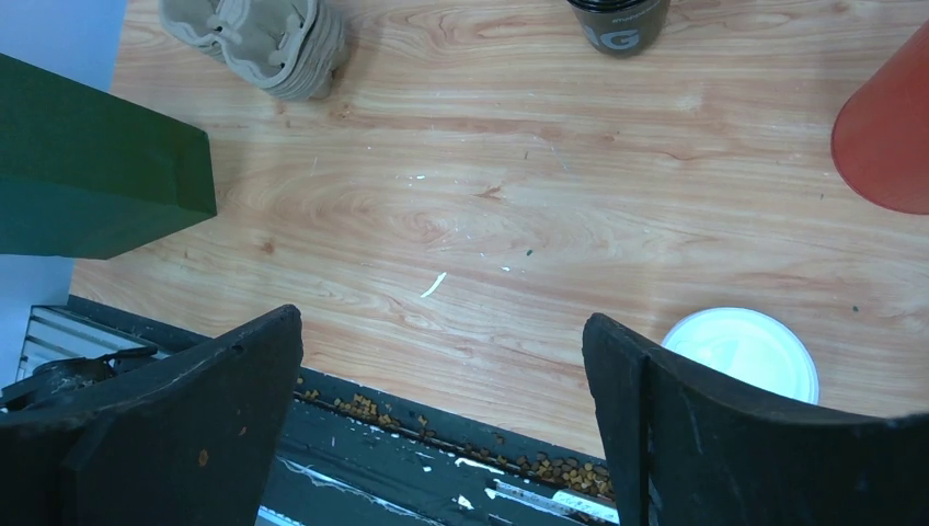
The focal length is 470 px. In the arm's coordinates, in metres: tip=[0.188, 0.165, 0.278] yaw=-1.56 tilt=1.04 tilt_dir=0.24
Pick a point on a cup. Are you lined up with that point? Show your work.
Cup: pixel (620, 22)
Spot straight below the gripper: (572, 316)
Gap right in the picture: about 0.054 m
Gap up in the picture: about 0.208 m
Picture right, in the arm's axes = (cos(yaw), sin(yaw)) = (cos(-1.56), sin(-1.56)) = (0.011, -1.000)
Picture up, in the arm's axes = (-sin(yaw), cos(yaw)) = (1.000, 0.011)
Move = gap right * picture right + gap up * picture up = 0.054 * (0.011, -1.000) + 0.208 * (1.000, 0.011) = (0.209, -0.052) m
Goal = tip + move = (0.188, 0.165) + (0.209, -0.052) = (0.397, 0.113) m
Length of the move = sqrt(0.209^2 + (-0.052)^2) = 0.215 m
Lined up (within 0.02 m)? 0.215 >= 0.02, so no
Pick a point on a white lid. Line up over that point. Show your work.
White lid: pixel (730, 339)
Spot straight below the gripper: (572, 316)
Gap right in the picture: about 0.111 m
Gap up in the picture: about -0.016 m
Picture right, in the arm's axes = (cos(yaw), sin(yaw)) = (cos(-1.56), sin(-1.56)) = (0.011, -1.000)
Picture up, in the arm's axes = (-sin(yaw), cos(yaw)) = (1.000, 0.011)
Move = gap right * picture right + gap up * picture up = 0.111 * (0.011, -1.000) + (-0.016) * (1.000, 0.011) = (-0.015, -0.111) m
Goal = tip + move = (0.188, 0.165) + (-0.015, -0.111) = (0.173, 0.054) m
Length of the move = sqrt((-0.015)^2 + (-0.111)^2) = 0.112 m
Lined up before the move (within 0.02 m)? 0.112 >= 0.02, so no
